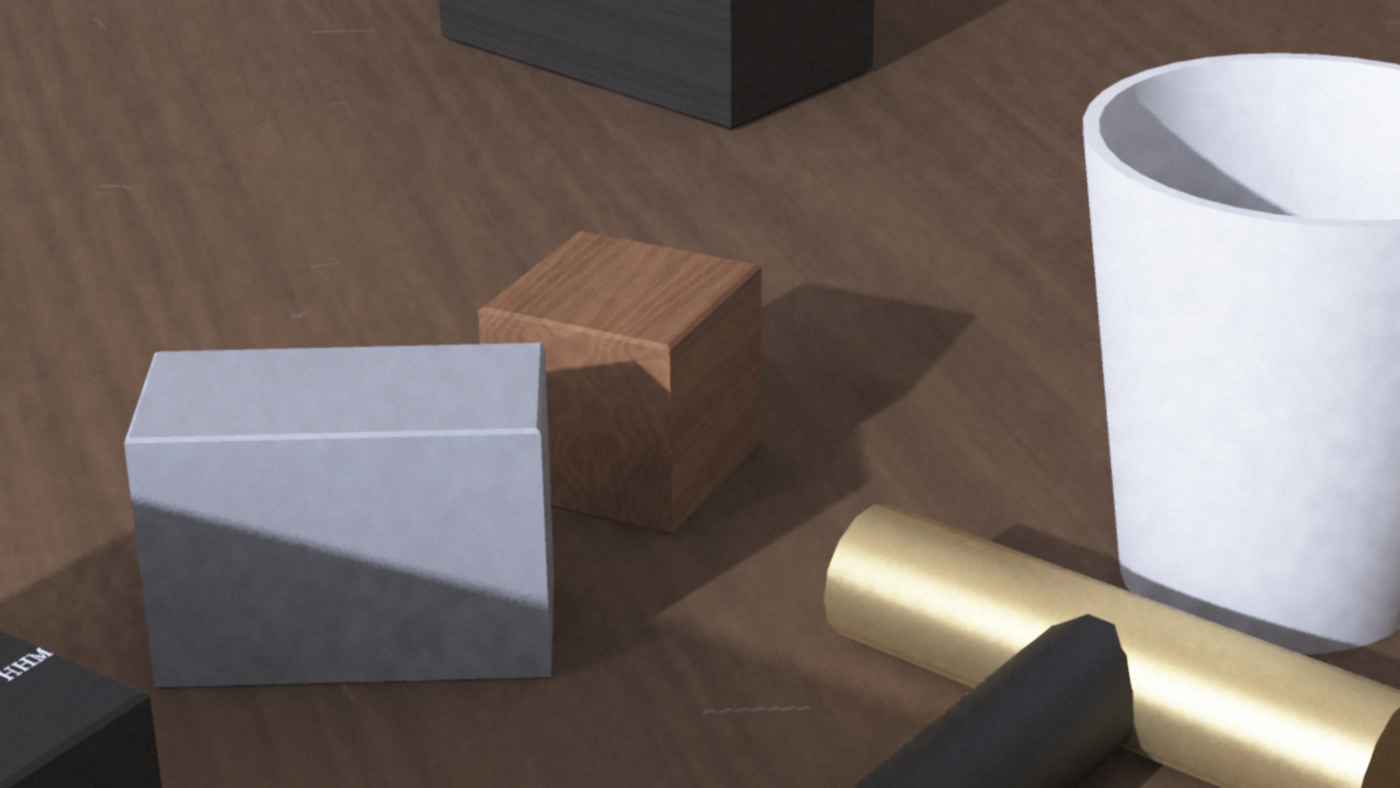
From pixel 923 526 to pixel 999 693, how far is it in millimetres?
56

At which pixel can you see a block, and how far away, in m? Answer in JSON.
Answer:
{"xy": [639, 373], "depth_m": 0.533}

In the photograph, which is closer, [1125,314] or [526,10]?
[1125,314]

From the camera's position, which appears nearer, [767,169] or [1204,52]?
[767,169]

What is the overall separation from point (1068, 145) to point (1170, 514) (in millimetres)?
255

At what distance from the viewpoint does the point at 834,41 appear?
30.39 inches

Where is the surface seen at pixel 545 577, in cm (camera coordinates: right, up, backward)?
(-2.9, -3.4, -49.0)

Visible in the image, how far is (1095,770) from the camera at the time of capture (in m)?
0.460

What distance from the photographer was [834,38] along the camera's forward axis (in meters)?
0.771

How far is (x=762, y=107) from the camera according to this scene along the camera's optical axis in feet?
2.479

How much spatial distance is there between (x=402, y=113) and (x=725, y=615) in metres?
0.290

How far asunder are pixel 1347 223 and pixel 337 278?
294 millimetres

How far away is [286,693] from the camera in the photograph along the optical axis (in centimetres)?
49.8

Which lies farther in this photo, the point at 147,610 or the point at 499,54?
the point at 499,54

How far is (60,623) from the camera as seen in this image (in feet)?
1.707

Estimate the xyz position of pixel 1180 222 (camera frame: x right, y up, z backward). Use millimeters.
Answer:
(85, 30, -464)

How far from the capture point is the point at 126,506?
56.2cm

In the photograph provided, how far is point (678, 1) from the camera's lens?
744mm
